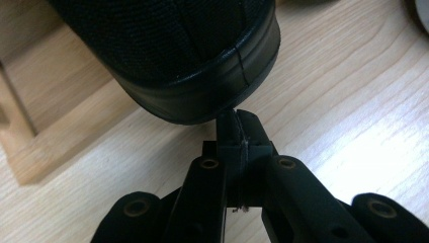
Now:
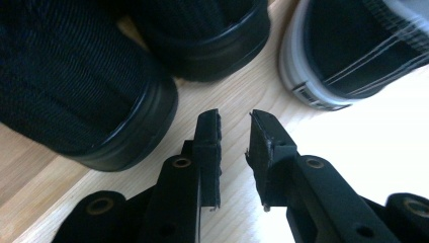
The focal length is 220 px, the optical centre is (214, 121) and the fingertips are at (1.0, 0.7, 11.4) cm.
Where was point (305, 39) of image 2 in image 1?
out of view
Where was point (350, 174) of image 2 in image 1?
out of view
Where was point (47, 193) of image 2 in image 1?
[105, 115]
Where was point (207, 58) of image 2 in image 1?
out of view
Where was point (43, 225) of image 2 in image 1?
[96, 151]
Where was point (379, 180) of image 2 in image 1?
out of view
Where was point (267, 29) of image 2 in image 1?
out of view
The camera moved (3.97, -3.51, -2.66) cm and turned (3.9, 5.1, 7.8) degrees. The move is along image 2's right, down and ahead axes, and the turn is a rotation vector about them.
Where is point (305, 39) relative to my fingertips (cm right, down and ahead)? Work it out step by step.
Match in image 1: out of view, so can't triangulate
Estimated depth ≈ 12.9 cm
Right of the camera = (x − centre x) × depth / focal length = (305 − 214) × 12.9 / 220 = 5.3 cm
Down from the camera = (y − centre y) × depth / focal length = (39 − 121) × 12.9 / 220 = -4.8 cm
From the fingertips = (right, down, depth) − fingertips = (5.3, -4.8, 12.9) − (1.0, 0.7, 11.4) = (4.3, -5.5, 1.5) cm
Between the fingers? no
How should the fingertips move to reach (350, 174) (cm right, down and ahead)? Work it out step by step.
Match in image 1: out of view, so can't triangulate
Estimated depth ≈ 15.0 cm
Right of the camera = (x − centre x) × depth / focal length = (350 − 214) × 15.0 / 220 = 9.3 cm
Down from the camera = (y − centre y) × depth / focal length = (174 − 121) × 15.0 / 220 = 3.6 cm
From the fingertips = (right, down, depth) − fingertips = (9.3, 3.6, 15.0) − (1.0, 0.7, 11.4) = (8.3, 2.9, 3.6) cm
Between the fingers? no
